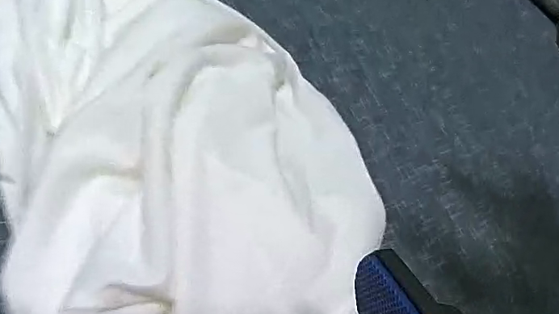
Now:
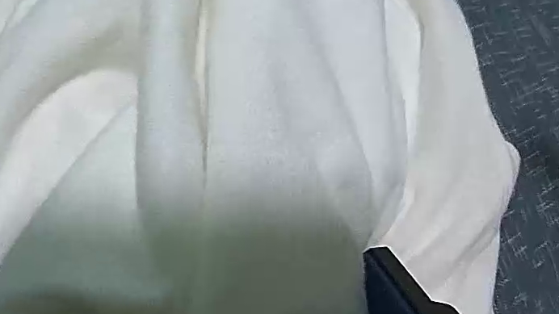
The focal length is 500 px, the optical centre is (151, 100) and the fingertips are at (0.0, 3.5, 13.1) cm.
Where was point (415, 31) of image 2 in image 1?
[315, 149]
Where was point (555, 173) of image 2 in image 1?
[437, 231]
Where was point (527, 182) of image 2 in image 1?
[413, 240]
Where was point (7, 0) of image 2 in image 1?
[42, 139]
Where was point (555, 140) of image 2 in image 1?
[440, 206]
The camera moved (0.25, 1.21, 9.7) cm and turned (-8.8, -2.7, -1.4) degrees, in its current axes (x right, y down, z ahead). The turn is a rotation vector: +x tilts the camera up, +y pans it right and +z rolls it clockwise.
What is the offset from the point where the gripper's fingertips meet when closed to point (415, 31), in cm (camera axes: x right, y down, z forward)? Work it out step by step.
In image 1: (315, 149)
Lens distortion: too large to triangulate
Depth by eye ≈ 13.6 cm
Right of the camera ≈ 8.1 cm
Down from the camera ≈ -2.1 cm
Offset = (right, down, depth) - fingertips = (8.1, -2.1, 13.6) - (0.0, 3.5, 13.1) = (8.1, -5.6, 0.5) cm
Between the fingers? no
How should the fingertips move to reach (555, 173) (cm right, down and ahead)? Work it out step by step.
In image 1: (437, 231)
Lens distortion: too large to triangulate
Depth by eye ≈ 18.0 cm
Right of the camera ≈ 19.5 cm
Down from the camera ≈ 3.5 cm
Offset = (right, down, depth) - fingertips = (19.5, 3.5, 18.0) - (0.0, 3.5, 13.1) = (19.5, 0.0, 4.9) cm
Between the fingers? no
